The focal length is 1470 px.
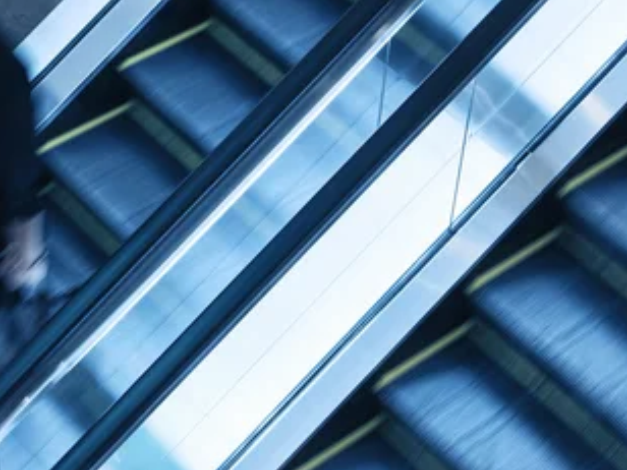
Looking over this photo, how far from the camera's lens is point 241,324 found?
3704 mm

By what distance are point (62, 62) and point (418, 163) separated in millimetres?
1804

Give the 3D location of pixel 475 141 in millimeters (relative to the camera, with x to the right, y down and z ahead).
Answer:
(443, -257, 4049)

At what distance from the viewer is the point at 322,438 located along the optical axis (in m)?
4.18

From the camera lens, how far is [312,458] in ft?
13.8

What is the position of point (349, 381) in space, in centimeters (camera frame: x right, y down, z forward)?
(10, 40, 405)

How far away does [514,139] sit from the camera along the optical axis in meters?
4.16

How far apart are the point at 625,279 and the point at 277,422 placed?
3.45 feet

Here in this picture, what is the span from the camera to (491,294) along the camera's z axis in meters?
4.19

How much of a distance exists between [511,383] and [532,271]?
0.34m

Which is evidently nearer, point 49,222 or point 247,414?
point 247,414

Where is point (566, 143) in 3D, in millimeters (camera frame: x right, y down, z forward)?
(713, -258, 4167)

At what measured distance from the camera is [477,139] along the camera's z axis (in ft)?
13.3

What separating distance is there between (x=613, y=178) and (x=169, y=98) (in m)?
1.61

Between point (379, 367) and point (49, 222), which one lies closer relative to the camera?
point (379, 367)

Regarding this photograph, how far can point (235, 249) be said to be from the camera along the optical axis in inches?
154

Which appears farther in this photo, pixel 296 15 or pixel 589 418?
pixel 296 15

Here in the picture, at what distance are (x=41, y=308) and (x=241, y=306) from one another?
1.02m

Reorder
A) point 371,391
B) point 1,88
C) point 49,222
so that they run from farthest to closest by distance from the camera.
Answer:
point 49,222, point 371,391, point 1,88

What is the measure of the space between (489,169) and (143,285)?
1.08 meters

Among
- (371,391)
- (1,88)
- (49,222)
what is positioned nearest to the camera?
(1,88)

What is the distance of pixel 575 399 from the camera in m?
3.97

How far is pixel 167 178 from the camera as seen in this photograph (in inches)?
199
